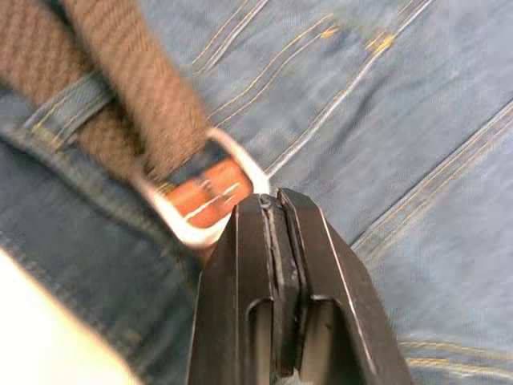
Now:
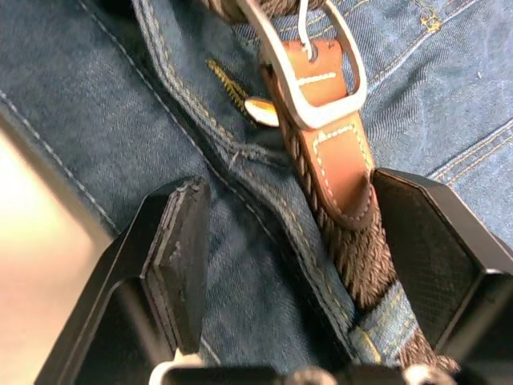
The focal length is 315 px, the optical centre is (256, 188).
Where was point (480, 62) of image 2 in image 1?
[448, 62]
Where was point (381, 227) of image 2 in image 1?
hidden
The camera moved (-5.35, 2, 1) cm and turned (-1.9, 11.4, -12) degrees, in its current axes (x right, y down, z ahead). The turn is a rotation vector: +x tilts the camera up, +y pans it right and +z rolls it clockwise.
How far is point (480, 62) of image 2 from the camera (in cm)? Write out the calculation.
Same point in image 1: (448, 62)
Lens distortion: small
With the camera's turn undone = (448, 62) rotated by (1.9, -11.4, 12) degrees = (393, 96)
Shift in x = 393 − 480 = -87 px
Pixels from centre = 393 − 256 = 137 px
Depth = (focal length × move right − pixels from centre × move ahead) ÷ shift = (315 × (-5.35) − 137 × 1) ÷ (-87) = (-1685.25 − 137) ÷ (-87) = -1822.25 ÷ (-87) = 20.9 cm
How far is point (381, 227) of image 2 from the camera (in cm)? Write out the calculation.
Same point in image 1: hidden, so can't triangulate
Depth by eye ≈ 10.2 cm
